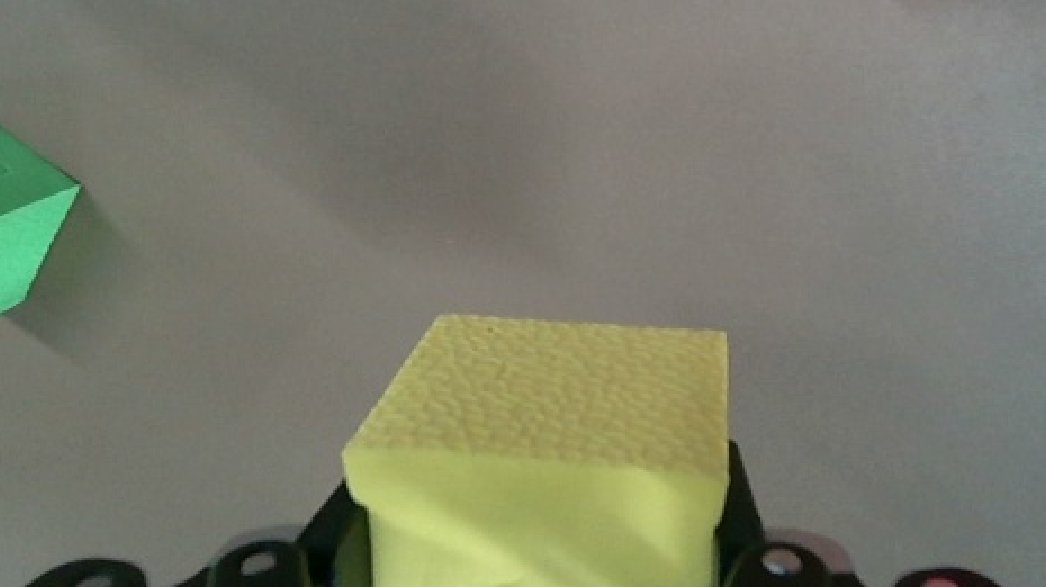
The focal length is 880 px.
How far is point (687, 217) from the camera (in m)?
0.30
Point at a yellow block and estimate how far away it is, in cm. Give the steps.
Position in the image: (536, 468)
Opposite edges: (372, 516), (718, 516)
Size in pixels = 718 - 372 = 346 px
True size ≈ 5.2 cm
Distance = focal length × true size / size in pixels = 880 × 5.2 / 346 = 13.2 cm
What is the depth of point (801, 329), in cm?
30.6
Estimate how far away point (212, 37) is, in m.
0.30
